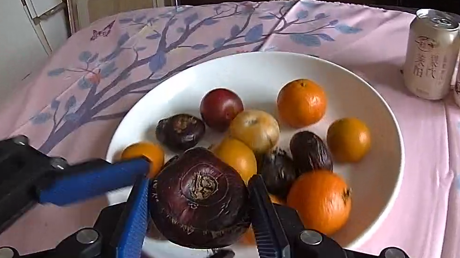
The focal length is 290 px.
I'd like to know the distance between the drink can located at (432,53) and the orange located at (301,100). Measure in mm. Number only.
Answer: 157
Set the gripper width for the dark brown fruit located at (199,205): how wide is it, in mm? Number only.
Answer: 43
